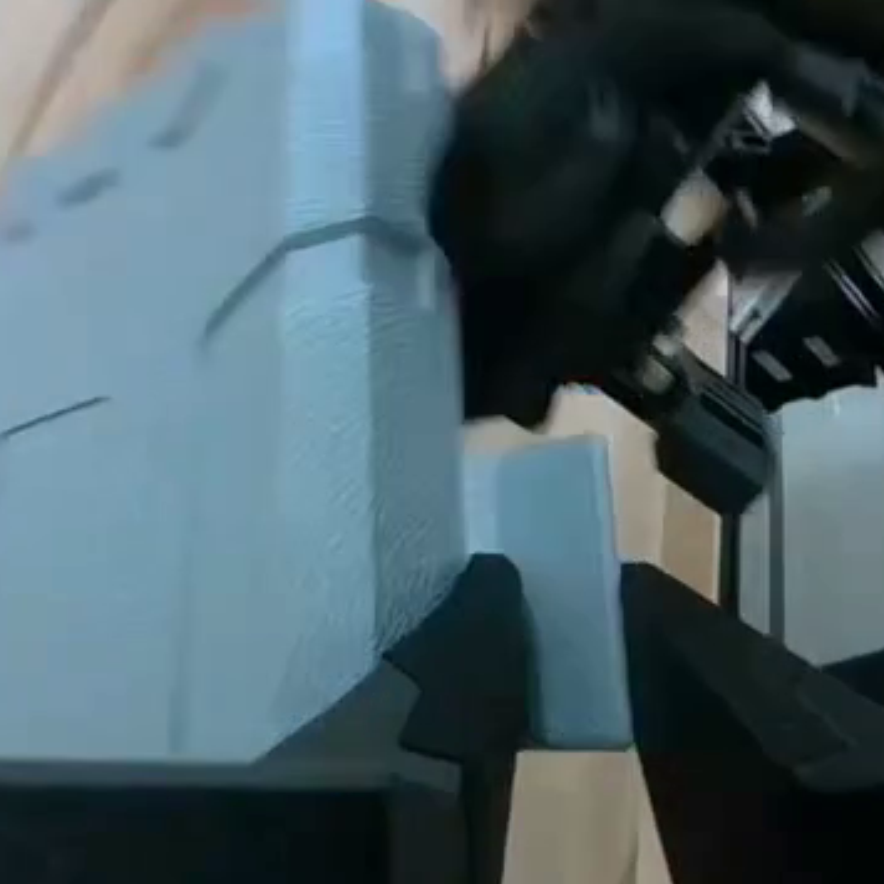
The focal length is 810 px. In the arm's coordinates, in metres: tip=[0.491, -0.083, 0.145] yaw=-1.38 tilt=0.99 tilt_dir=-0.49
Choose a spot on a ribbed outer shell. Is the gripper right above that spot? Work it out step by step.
Ribbed outer shell: at (189, 445)
Where the gripper would land: (565, 591)
Offset right in the image: about -0.038 m
Offset up in the image: about 0.023 m
Image right, in the arm's axes = (cos(yaw), sin(yaw)) = (cos(-1.38), sin(-1.38)) = (0.190, -0.982)
Image up, in the arm's axes = (-sin(yaw), cos(yaw)) = (0.982, 0.190)
Move = offset right * image right + offset up * image up = -0.038 * (0.190, -0.982) + 0.023 * (0.982, 0.190) = (0.015, 0.042) m
New position = tip + move = (0.491, -0.083) + (0.015, 0.042) = (0.506, -0.041) m
Length of the move = sqrt(0.015^2 + 0.042^2) = 0.045 m
Lined up (within 0.02 m)? 0.045 >= 0.02, so no
